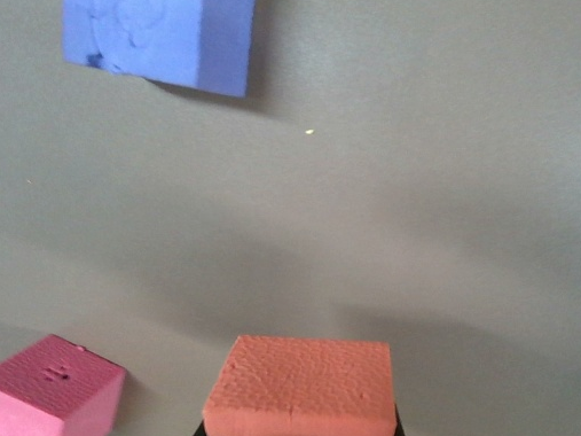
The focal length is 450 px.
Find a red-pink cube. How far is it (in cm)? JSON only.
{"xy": [42, 404], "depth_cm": 25.8}
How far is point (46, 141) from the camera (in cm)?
26.6
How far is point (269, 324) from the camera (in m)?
0.277
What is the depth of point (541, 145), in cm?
22.1
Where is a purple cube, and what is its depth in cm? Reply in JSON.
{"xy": [156, 38], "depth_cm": 18.0}
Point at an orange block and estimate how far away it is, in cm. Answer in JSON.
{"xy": [300, 388], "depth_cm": 14.1}
